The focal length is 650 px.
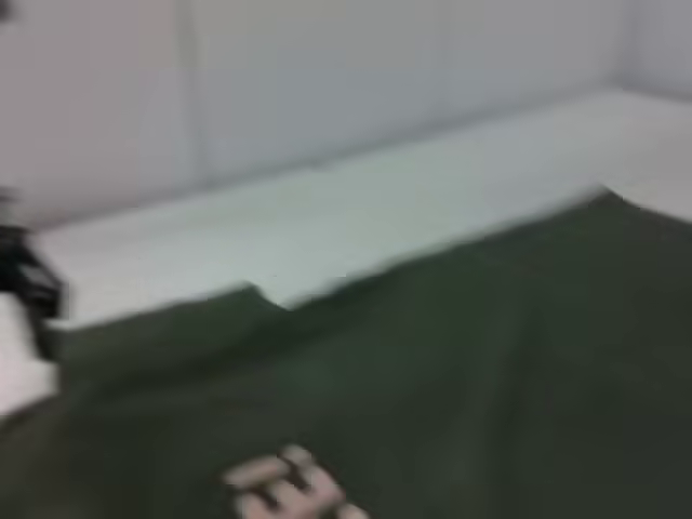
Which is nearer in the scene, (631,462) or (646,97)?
(631,462)

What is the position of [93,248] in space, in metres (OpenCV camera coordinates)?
(-0.311, -0.017, 0.793)

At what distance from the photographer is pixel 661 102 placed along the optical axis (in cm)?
115.8

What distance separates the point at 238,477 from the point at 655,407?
286 mm

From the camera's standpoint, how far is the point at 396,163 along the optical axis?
1.00 m

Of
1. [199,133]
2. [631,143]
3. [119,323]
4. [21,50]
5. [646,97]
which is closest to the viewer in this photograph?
[119,323]

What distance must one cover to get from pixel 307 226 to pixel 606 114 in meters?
0.66

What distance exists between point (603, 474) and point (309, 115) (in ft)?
2.10

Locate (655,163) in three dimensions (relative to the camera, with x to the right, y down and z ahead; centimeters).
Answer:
(41.9, -13.6, 91.3)

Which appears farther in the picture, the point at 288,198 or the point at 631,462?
the point at 288,198

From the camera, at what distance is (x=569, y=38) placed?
105.7cm

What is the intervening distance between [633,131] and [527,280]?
1.831 ft

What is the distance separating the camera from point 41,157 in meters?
0.78

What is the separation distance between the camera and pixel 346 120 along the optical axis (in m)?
0.94

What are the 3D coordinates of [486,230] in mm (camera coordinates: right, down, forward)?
(153, -36, 749)

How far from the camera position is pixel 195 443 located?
1.490 feet

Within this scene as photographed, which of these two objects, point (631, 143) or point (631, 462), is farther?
point (631, 143)

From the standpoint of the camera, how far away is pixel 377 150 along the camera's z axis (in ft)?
3.24

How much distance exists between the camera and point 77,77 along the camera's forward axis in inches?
29.72

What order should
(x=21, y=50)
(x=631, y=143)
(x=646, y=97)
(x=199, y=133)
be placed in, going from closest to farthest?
(x=21, y=50)
(x=199, y=133)
(x=631, y=143)
(x=646, y=97)

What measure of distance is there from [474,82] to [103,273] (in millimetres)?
614

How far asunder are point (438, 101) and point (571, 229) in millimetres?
353

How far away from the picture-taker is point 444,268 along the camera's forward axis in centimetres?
66.8
